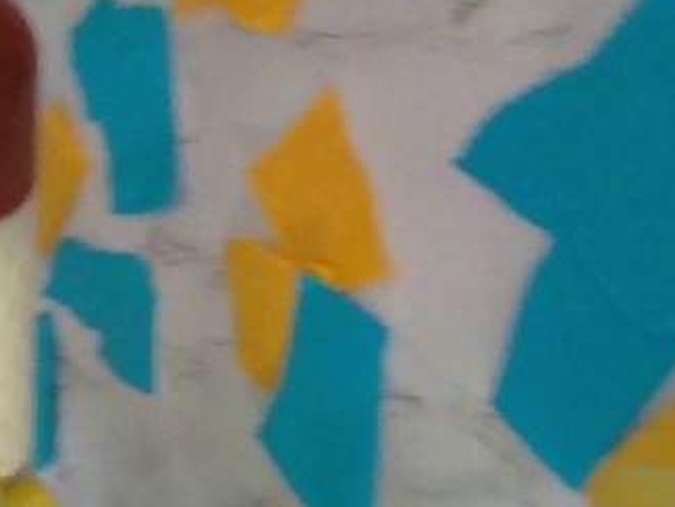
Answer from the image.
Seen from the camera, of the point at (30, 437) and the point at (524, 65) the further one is the point at (524, 65).
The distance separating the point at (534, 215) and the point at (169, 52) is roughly 15.3 cm.
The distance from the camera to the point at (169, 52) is 29.0 cm.
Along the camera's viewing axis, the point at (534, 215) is 20.4 cm out.
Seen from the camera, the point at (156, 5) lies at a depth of 29.4 cm.
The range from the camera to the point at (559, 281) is 20.1 cm.
